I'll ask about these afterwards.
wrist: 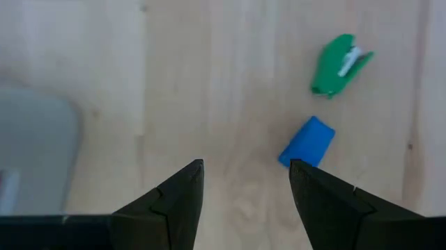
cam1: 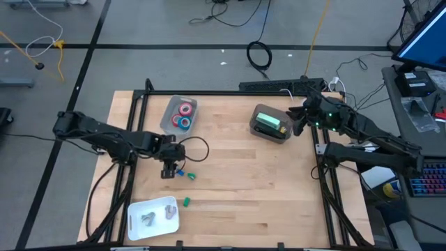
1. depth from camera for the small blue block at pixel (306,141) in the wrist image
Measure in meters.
0.140m
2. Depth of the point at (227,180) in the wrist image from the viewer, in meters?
0.165m
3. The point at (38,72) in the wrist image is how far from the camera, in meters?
0.168m
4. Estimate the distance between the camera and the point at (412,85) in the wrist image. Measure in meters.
0.151m
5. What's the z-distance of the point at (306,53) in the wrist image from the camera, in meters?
0.155m
